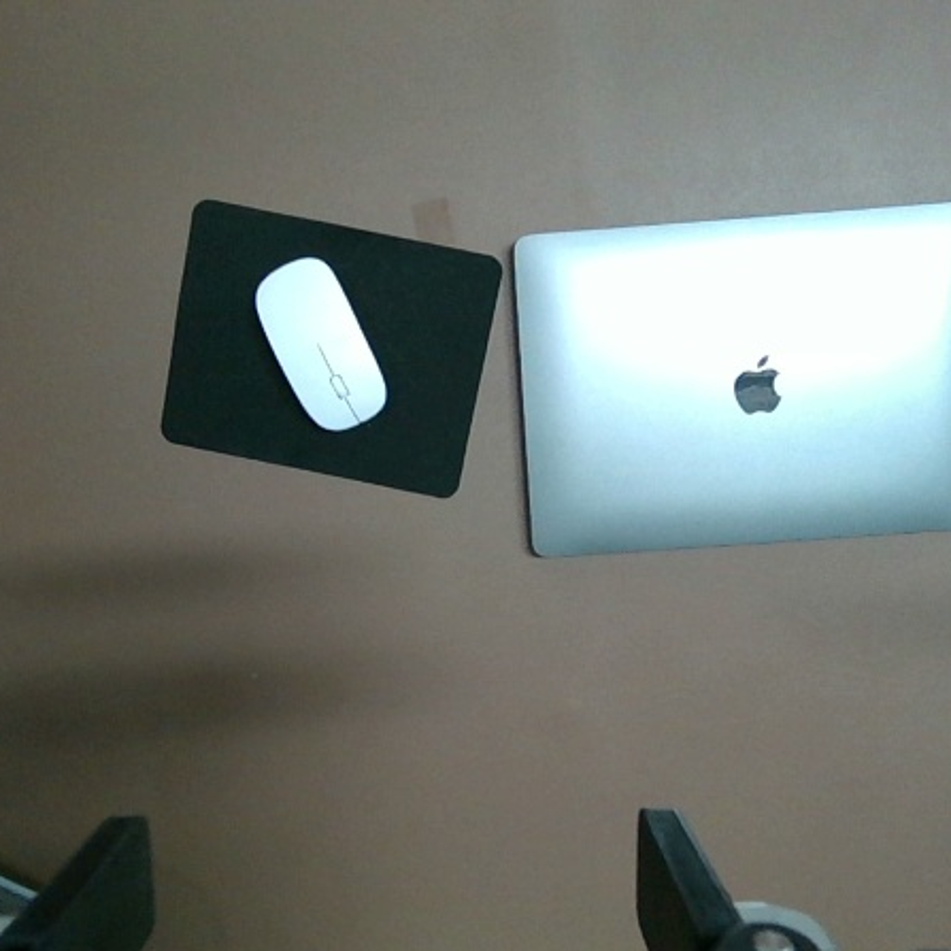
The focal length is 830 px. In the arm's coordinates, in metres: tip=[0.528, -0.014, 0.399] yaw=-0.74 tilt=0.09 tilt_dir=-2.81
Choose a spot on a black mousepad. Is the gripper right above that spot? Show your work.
Black mousepad: pixel (424, 298)
Going straight down, the gripper lands at: (462, 510)
Gap right in the image ≈ -0.023 m
Gap up in the image ≈ 0.140 m
Image right, in the arm's axes = (cos(yaw), sin(yaw)) = (cos(-0.74), sin(-0.74)) = (0.738, -0.674)
Image up, in the arm's axes = (-sin(yaw), cos(yaw)) = (0.674, 0.738)
Move = gap right × image right + gap up × image up = -0.023 × (0.738, -0.674) + 0.140 × (0.674, 0.738) = (0.077, 0.119) m
Goal = tip + move = (0.528, -0.014) + (0.077, 0.119) = (0.605, 0.105) m
Distance to move = √(0.077² + 0.119²) = 0.142 m
Lined up (within 0.02 m)? 0.142 ≥ 0.02, so no
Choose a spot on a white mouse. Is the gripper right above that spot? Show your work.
White mouse: pixel (313, 335)
Going straight down, the gripper lands at: (462, 510)
Gap right in the image ≈ -0.092 m
Gap up in the image ≈ 0.118 m
Image right, in the arm's axes = (cos(yaw), sin(yaw)) = (cos(-0.74), sin(-0.74)) = (0.738, -0.674)
Image up, in the arm's axes = (-sin(yaw), cos(yaw)) = (0.674, 0.738)
Move = gap right × image right + gap up × image up = -0.092 × (0.738, -0.674) + 0.118 × (0.674, 0.738) = (0.012, 0.149) m
Goal = tip + move = (0.528, -0.014) + (0.012, 0.149) = (0.540, 0.135) m
Distance to move = √(0.012² + 0.149²) = 0.149 m
Lined up (within 0.02 m)? 0.149 ≥ 0.02, so no
